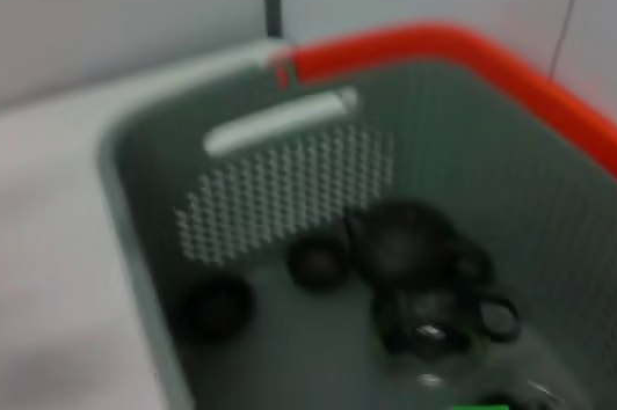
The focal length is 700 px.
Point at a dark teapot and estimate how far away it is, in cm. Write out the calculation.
Position in the image: (406, 244)
Opposite edges: (350, 248), (469, 241)
Apparent size = sqrt((469 - 350)^2 + (248 - 241)^2) = 119 px
Actual size ≈ 8.9 cm
Depth = focal length * actual size / apparent size = 700 * 8.9 / 119 = 52.4 cm
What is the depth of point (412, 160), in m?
0.542
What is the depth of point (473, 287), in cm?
47.8
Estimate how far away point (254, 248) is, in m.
0.533
